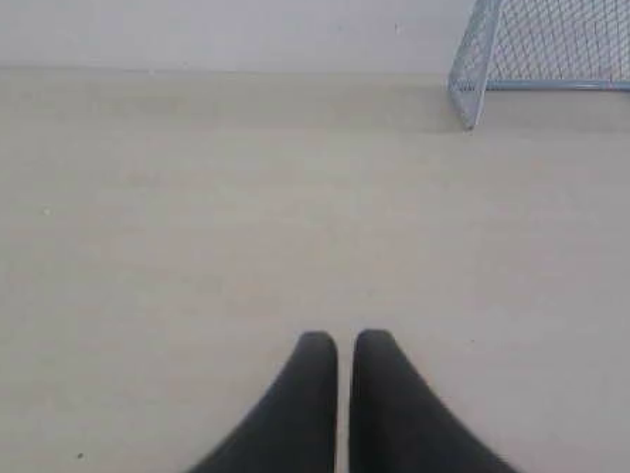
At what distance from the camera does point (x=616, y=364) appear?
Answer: Looks like 37.0 cm.
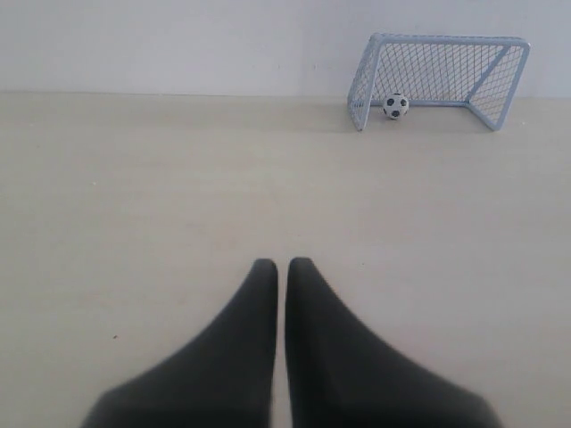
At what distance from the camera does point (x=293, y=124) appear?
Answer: Looks like 62.3 cm.
